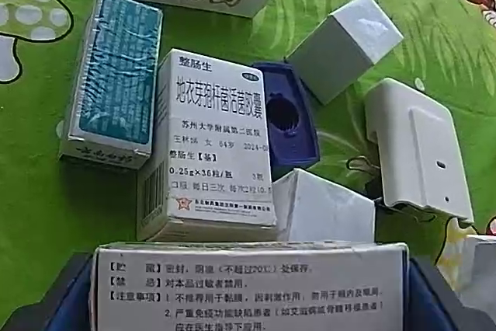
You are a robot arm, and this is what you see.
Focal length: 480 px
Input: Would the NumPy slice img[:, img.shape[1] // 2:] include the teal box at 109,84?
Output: no
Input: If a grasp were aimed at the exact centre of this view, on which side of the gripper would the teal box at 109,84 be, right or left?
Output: left
